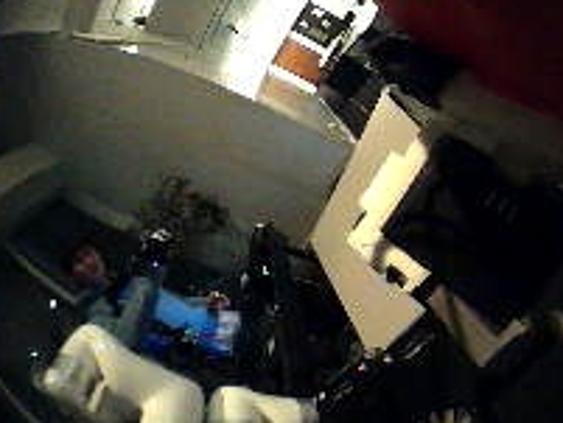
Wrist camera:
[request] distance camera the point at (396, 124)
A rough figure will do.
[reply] 0.6 m
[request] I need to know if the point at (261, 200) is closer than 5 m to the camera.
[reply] yes
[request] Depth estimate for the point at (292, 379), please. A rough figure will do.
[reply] 0.4 m
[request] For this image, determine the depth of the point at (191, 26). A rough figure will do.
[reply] 2.7 m
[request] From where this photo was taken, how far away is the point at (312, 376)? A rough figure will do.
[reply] 0.5 m
